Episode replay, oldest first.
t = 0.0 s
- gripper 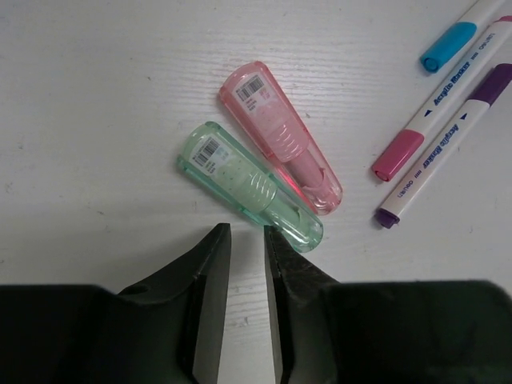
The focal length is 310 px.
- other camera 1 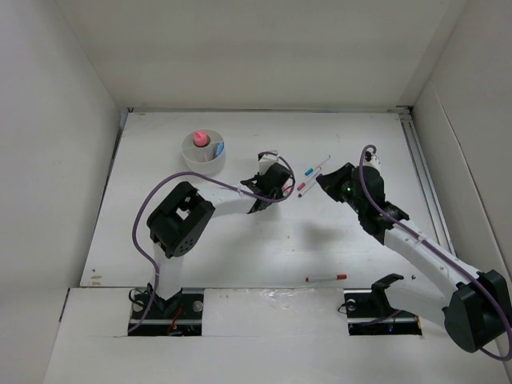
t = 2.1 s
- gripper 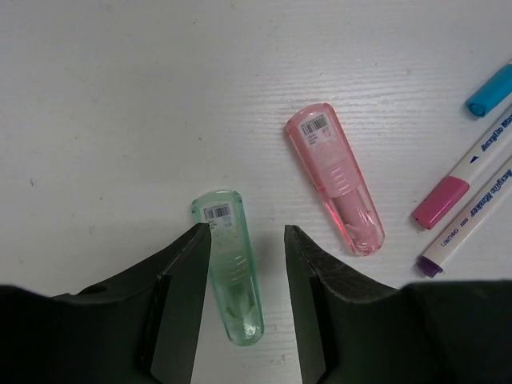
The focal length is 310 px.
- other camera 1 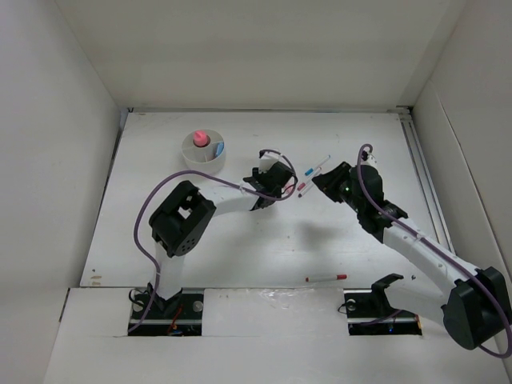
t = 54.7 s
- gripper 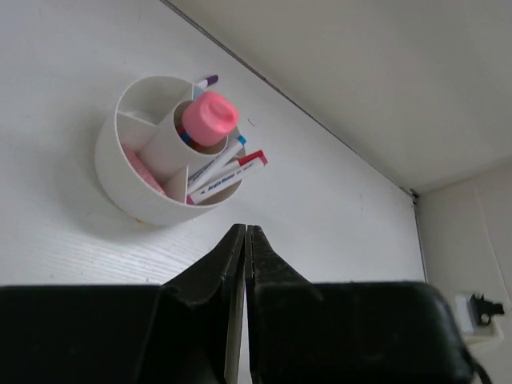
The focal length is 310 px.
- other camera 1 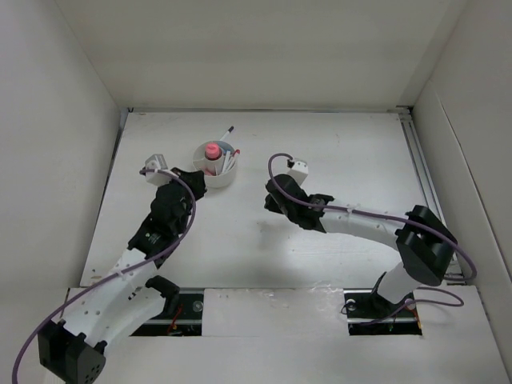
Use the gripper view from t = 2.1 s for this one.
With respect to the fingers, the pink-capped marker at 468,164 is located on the right.
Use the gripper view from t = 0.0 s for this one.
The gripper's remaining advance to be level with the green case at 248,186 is 18 millimetres.
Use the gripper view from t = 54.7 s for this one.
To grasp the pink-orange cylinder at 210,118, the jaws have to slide left.
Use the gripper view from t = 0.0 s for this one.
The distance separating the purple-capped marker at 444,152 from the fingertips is 122 millimetres.
